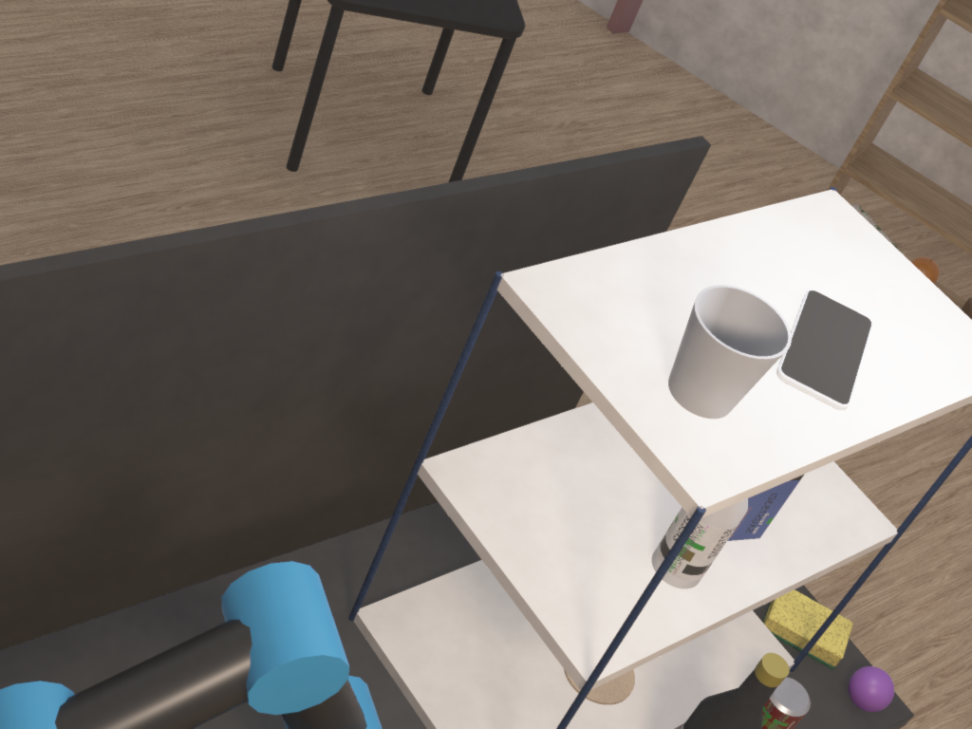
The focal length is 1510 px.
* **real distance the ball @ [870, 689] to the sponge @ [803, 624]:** 0.12 meters
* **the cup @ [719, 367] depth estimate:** 1.30 meters
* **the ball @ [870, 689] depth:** 1.89 meters
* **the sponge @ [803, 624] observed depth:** 1.96 meters
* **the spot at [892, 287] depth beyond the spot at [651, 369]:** 0.22 meters
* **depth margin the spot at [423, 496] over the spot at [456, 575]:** 0.44 meters
